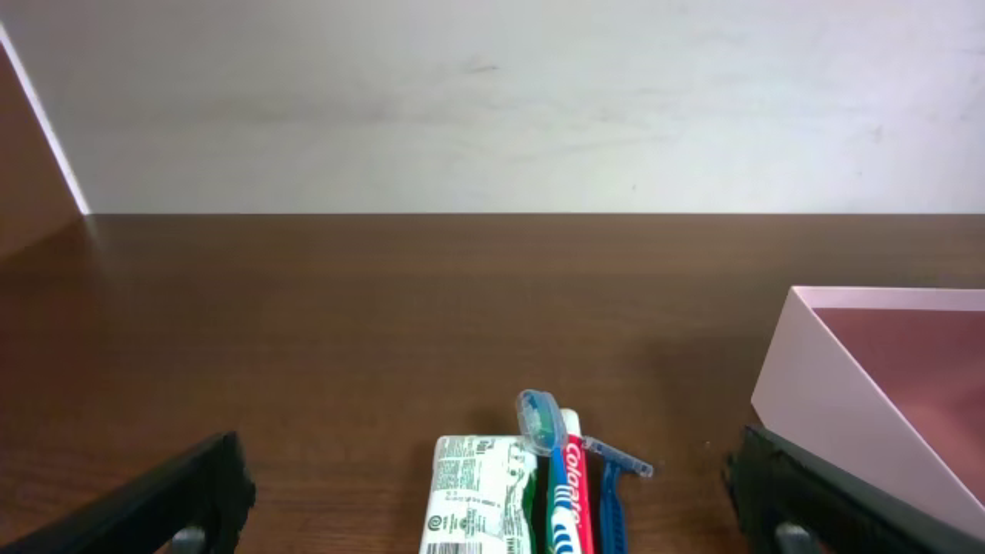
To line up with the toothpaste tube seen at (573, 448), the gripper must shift right.
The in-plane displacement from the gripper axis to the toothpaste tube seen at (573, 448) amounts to 4.5cm to the right and 13.5cm down.
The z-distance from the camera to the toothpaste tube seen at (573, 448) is 27.8cm.
